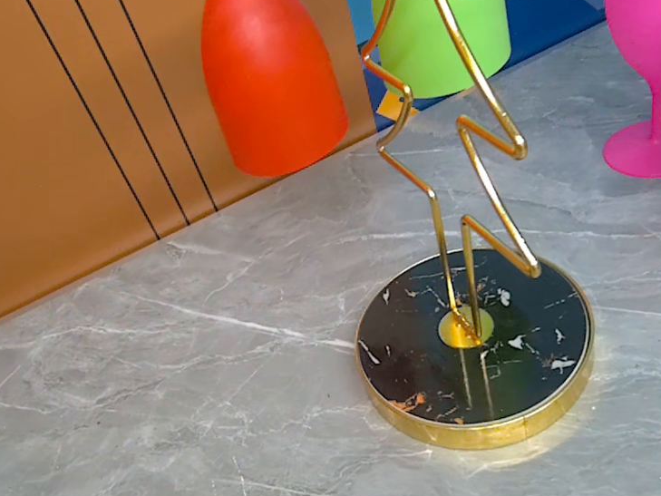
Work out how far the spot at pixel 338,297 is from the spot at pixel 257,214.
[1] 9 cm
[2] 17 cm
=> [2] 17 cm
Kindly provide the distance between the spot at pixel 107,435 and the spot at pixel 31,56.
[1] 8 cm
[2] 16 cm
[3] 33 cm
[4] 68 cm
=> [3] 33 cm
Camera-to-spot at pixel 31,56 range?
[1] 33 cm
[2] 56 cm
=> [2] 56 cm
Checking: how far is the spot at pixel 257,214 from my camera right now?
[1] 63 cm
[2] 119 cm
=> [1] 63 cm
